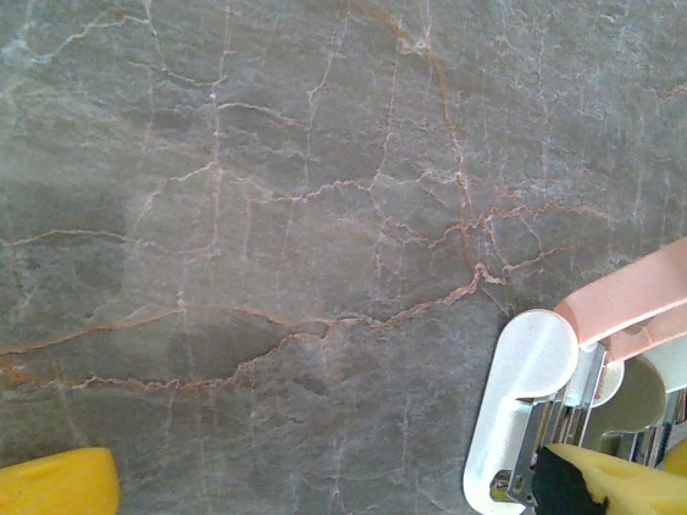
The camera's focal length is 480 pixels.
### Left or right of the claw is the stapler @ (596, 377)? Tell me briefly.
Right, I think.

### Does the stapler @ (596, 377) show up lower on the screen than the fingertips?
No.

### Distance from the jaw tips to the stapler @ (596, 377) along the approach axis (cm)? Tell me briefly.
About 4.8 centimetres.

